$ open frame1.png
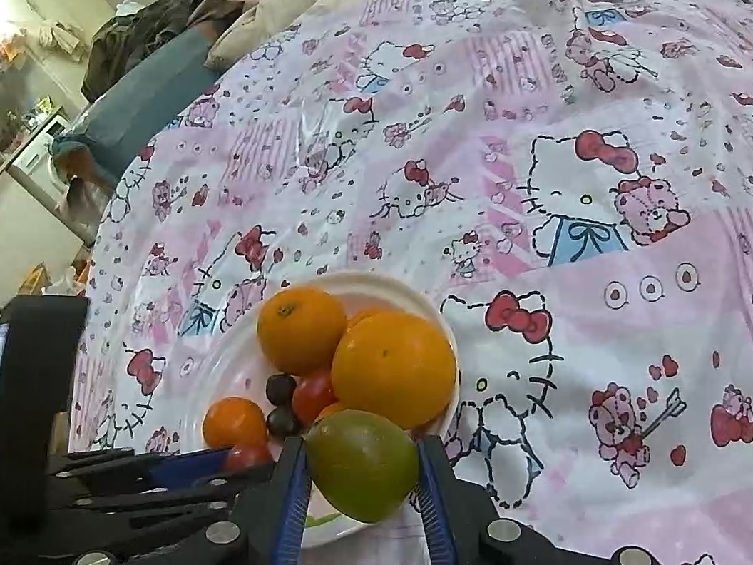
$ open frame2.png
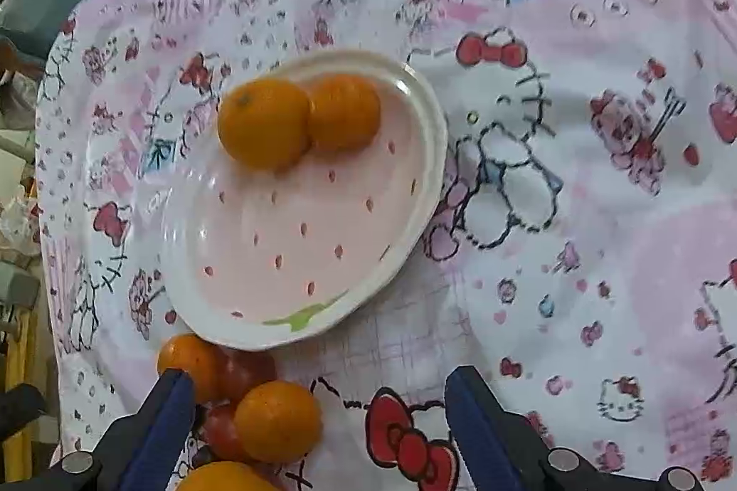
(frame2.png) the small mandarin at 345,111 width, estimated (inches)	1.6
